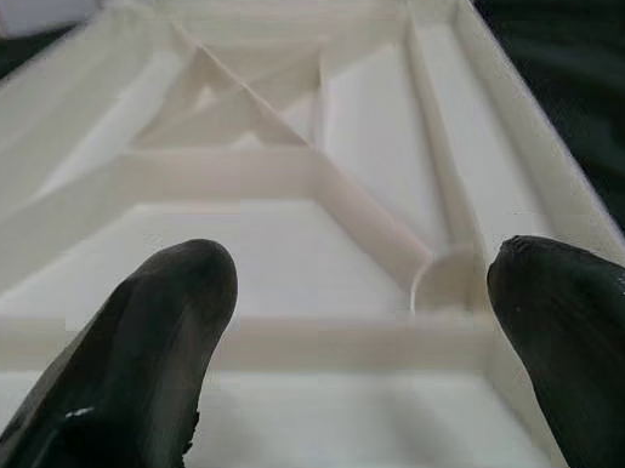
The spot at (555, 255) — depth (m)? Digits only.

0.080

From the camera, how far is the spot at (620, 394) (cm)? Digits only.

6.3

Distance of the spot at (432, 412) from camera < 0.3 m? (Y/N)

Y.

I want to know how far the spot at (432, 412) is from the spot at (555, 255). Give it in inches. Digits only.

2.8

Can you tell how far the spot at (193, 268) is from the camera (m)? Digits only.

0.087

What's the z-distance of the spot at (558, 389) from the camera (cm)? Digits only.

7.7

